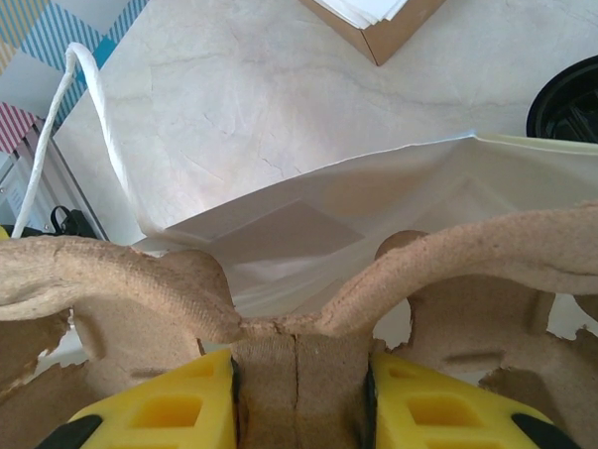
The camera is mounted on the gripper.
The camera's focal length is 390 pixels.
measured distance the brown pulp cup carrier located at 462,260 to the point at 413,62:
35.8cm
the point at 332,76 camera distance:
40.7cm
the brown pulp cup carrier located at 462,260 depth (from camera):
6.1cm
the point at 445,41 camera range:
35.9cm
camera depth of the point at 551,278:
7.0cm
more remote of the point at 315,26 and the point at 299,437:
The point at 315,26
measured depth of the point at 145,343:
9.1cm
